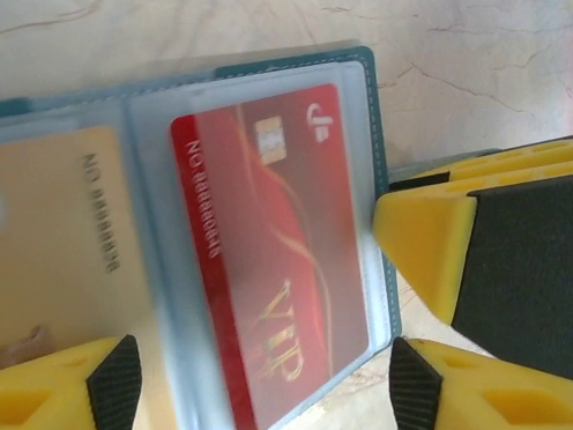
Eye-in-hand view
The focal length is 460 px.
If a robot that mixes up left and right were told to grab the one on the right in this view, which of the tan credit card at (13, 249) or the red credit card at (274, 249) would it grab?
the tan credit card

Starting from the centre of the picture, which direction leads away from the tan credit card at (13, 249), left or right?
right

